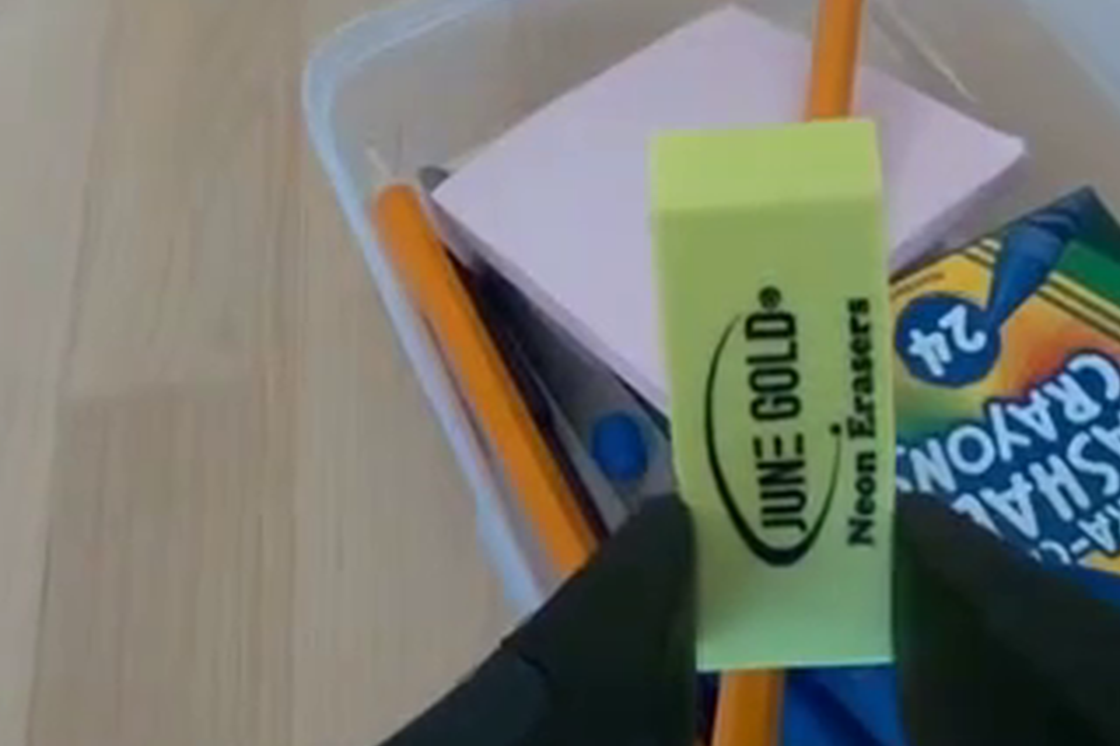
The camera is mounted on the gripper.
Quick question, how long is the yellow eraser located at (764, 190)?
2 inches.
